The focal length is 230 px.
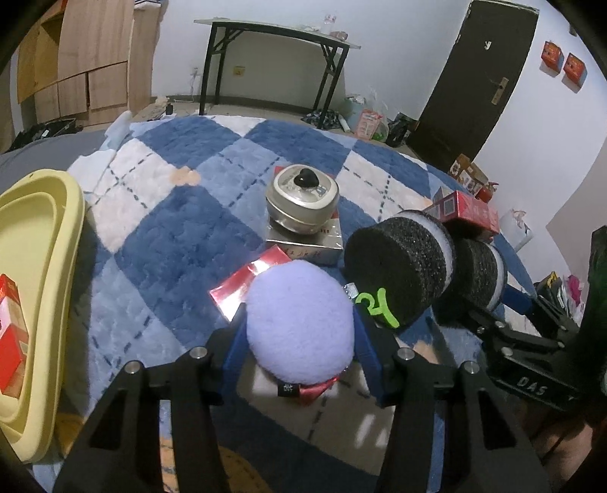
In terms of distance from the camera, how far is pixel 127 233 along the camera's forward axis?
0.148m

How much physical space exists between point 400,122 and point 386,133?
200 mm

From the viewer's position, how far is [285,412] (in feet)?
0.373

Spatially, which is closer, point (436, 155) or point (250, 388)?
point (250, 388)

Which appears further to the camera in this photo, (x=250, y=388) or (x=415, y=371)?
(x=250, y=388)

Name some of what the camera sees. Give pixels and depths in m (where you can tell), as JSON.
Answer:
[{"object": "round tin", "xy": [302, 201], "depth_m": 0.138}, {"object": "lilac puff", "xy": [300, 322], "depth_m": 0.093}, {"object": "yellow tray", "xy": [42, 235]}]

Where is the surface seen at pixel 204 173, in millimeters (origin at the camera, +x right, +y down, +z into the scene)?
(-92, -72, 202)

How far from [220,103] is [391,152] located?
1.757 meters

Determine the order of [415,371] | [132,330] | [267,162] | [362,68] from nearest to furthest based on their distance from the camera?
[415,371] < [132,330] < [267,162] < [362,68]

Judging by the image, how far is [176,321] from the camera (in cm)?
12.8

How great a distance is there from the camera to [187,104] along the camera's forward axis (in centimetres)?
139.1

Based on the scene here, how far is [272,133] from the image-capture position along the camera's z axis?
10.70 inches

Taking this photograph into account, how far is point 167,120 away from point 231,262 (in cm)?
25.3

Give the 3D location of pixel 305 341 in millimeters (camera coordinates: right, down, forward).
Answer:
(1, 37, 90)

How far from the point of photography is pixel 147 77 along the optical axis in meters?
1.134

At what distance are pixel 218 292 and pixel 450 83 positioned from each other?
2365mm

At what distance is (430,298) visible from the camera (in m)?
0.118

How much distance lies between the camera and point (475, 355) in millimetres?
154
